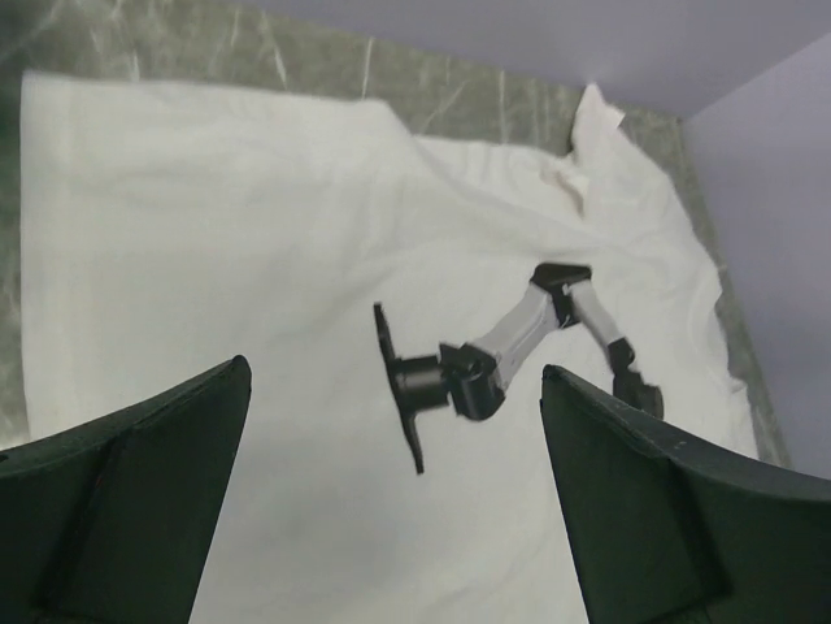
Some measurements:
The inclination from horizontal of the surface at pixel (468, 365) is 1 degree.
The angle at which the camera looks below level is 54 degrees.
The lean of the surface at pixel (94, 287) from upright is 89 degrees.
